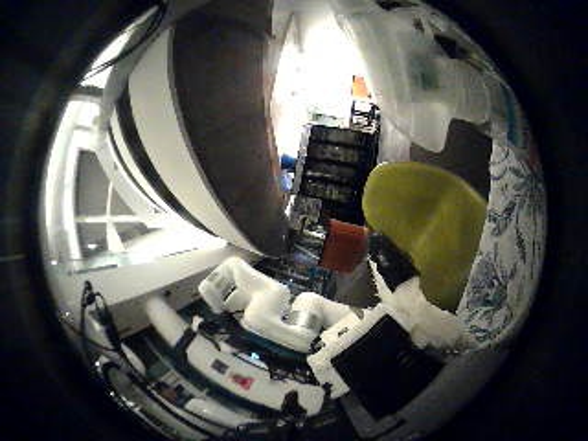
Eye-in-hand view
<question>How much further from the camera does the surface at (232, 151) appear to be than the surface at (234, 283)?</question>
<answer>1.30 m</answer>
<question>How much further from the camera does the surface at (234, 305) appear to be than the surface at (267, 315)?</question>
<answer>0.09 m</answer>
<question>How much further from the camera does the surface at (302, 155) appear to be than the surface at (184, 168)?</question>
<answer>1.67 m</answer>
